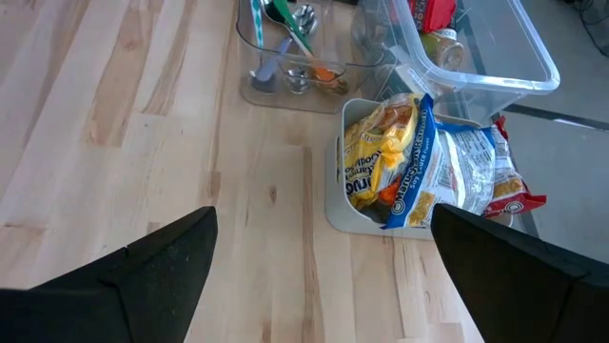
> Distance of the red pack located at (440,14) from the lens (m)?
about 0.409m
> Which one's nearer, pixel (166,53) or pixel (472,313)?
pixel (472,313)
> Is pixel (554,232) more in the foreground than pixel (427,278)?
nope
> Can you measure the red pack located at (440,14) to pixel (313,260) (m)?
about 0.357m
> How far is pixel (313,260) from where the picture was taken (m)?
about 0.342m
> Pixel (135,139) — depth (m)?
about 0.348m
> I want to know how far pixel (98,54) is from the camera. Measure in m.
about 0.381m
